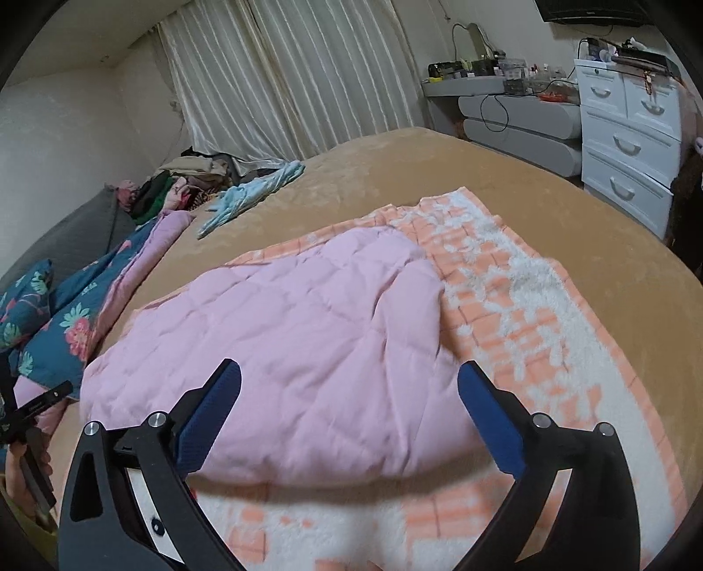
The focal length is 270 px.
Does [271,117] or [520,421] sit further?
[271,117]

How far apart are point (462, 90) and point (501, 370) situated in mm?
2096

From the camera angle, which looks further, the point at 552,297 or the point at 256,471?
the point at 552,297

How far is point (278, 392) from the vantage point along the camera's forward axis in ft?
0.565

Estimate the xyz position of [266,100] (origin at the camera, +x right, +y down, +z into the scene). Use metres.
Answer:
(-0.757, -1.716, 1.941)

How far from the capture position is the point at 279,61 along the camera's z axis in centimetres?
173.4

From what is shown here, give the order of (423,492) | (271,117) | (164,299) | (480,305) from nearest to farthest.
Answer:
(423,492), (480,305), (164,299), (271,117)

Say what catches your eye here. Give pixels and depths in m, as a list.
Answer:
- blanket [540, 316]: 0.237 m

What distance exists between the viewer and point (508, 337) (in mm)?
237

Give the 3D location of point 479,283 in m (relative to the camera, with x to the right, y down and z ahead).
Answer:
(0.158, -0.006, 0.302)

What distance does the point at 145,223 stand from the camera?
5.262ft

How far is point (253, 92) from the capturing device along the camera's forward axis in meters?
1.869

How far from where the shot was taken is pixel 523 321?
0.243 meters

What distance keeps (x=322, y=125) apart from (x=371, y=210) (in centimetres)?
213.6

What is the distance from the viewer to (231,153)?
2193 millimetres

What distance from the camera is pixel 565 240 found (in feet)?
0.969

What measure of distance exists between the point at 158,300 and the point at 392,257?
723 millimetres

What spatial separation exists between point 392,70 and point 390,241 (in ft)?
8.365
